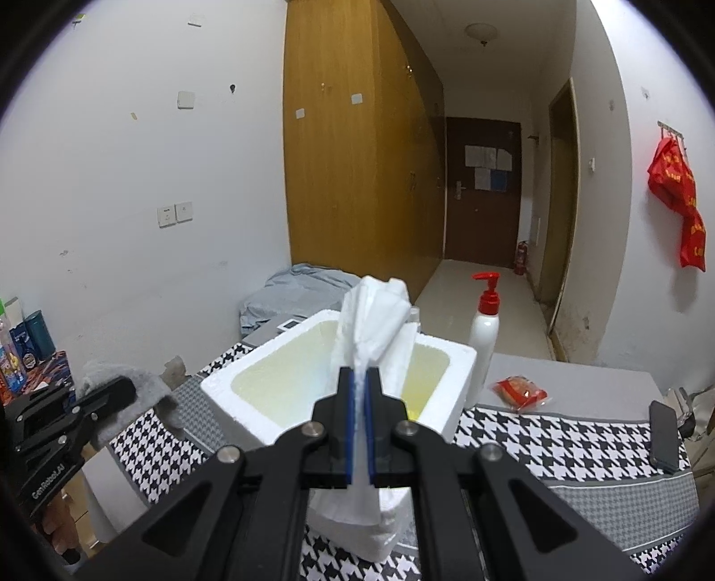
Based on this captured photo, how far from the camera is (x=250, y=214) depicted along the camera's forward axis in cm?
133.0

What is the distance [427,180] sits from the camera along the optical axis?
236.9 centimetres

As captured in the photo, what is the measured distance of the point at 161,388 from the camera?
0.141 m

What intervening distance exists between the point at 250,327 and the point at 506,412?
121.1 centimetres

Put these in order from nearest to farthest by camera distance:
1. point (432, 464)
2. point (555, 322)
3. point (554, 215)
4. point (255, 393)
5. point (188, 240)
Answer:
point (432, 464) → point (255, 393) → point (188, 240) → point (555, 322) → point (554, 215)

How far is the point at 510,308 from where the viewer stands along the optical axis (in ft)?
7.725

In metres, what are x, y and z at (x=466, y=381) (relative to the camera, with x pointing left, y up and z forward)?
(-0.088, -0.063, 0.205)

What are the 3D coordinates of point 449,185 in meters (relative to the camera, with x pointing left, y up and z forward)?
(-1.249, 1.624, 3.370)

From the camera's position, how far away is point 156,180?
2.617ft

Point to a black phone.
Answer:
(666,436)

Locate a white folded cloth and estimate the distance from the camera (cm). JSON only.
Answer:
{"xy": [376, 322], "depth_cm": 13.6}

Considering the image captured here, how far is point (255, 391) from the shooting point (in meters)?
0.226

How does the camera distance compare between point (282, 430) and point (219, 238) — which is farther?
point (219, 238)

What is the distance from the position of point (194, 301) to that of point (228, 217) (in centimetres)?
43.6

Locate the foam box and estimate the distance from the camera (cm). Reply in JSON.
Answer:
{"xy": [233, 393], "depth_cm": 18.7}

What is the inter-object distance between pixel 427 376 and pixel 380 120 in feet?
4.689

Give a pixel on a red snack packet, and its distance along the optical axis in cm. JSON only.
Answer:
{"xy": [519, 391], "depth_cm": 35.5}

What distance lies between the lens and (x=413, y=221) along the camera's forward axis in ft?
6.801

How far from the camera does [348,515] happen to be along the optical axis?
9.0 cm

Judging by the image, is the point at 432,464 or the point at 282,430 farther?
the point at 282,430

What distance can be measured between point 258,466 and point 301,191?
1.632m
